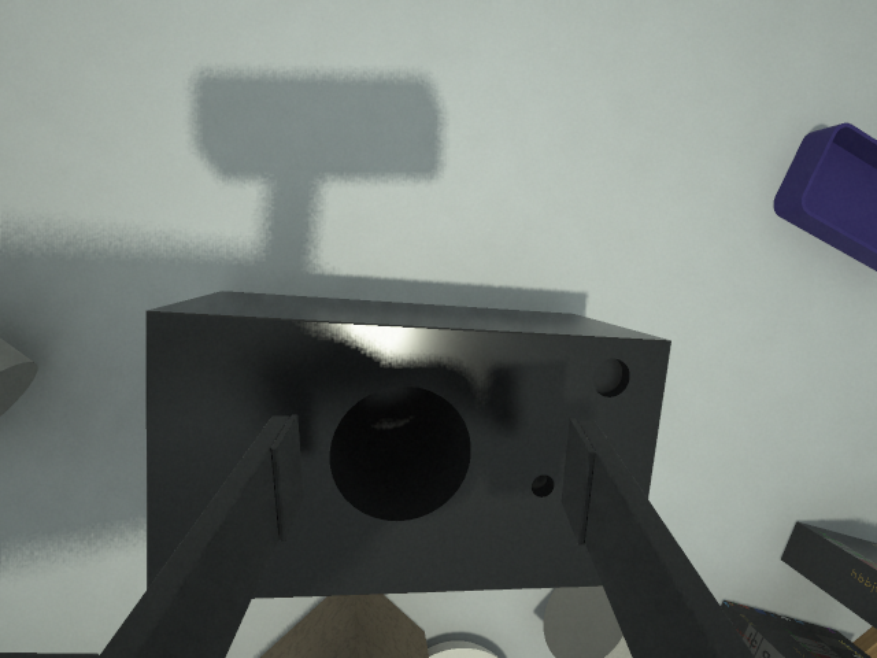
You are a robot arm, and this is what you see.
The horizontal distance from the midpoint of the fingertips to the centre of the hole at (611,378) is 2.3 inches.
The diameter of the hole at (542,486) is 0.3 inches.
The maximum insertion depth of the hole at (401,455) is 2.6 inches.
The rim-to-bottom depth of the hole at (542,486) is 0.2 inches.
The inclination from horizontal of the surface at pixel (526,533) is 0 degrees.
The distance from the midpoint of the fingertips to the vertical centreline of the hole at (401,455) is 0.4 inches.
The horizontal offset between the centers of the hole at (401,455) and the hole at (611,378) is 2.7 inches.
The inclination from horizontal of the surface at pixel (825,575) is 90 degrees.
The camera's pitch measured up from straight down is 13 degrees.
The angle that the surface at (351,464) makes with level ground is 90 degrees.
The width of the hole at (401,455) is 1.6 inches.
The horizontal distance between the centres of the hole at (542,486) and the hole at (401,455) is 1.8 inches.
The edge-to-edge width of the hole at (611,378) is 0.5 inches.
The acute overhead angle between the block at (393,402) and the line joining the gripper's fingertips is 4 degrees.
